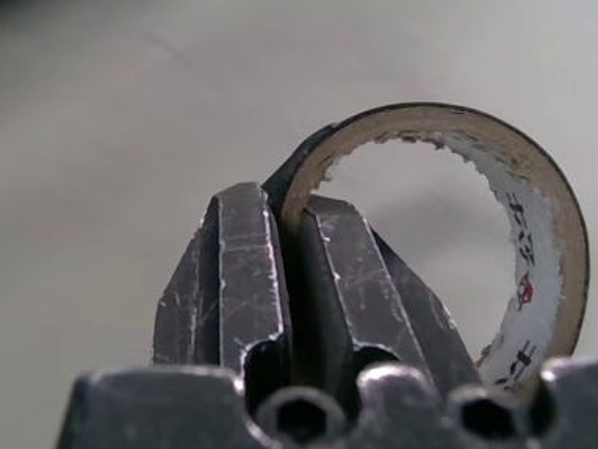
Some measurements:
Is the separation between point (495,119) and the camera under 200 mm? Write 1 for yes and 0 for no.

1

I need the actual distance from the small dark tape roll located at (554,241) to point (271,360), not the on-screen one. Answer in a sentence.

The distance is about 67 mm.

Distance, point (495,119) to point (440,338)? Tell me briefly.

Just about 47 mm.

